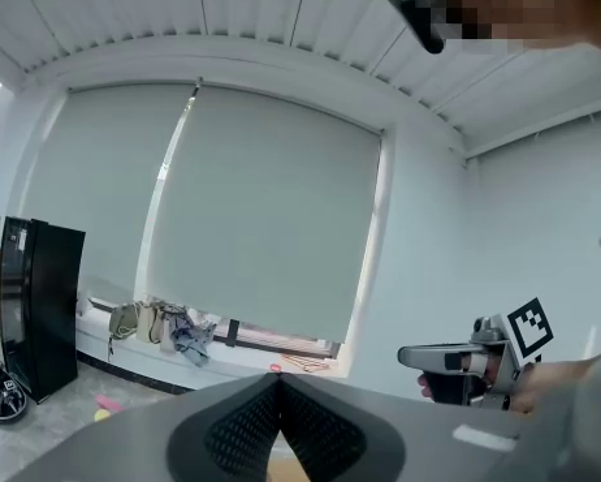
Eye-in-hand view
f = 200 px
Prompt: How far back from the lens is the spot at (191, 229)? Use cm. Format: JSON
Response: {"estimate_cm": 137.5}

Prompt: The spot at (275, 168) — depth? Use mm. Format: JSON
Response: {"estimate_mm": 1554}

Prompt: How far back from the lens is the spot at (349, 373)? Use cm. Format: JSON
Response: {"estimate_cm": 132.4}

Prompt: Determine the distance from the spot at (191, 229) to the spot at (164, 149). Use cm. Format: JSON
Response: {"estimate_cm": 77.1}

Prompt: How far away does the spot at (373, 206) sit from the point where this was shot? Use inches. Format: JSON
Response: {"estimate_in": 67.4}

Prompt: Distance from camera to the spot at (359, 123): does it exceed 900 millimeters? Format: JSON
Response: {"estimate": true}

